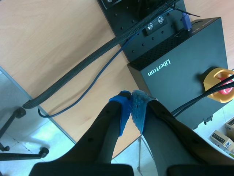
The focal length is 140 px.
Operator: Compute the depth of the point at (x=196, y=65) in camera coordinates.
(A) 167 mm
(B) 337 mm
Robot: B
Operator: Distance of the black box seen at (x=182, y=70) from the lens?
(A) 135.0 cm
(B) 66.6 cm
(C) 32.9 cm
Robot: C
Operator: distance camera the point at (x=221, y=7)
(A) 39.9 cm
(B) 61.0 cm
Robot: A
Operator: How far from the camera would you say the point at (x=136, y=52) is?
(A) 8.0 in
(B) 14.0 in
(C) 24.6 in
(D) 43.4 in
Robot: B
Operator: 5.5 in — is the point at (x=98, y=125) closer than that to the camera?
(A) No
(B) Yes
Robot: B
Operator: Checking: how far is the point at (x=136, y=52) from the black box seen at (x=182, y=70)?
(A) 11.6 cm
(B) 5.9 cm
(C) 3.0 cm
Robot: A
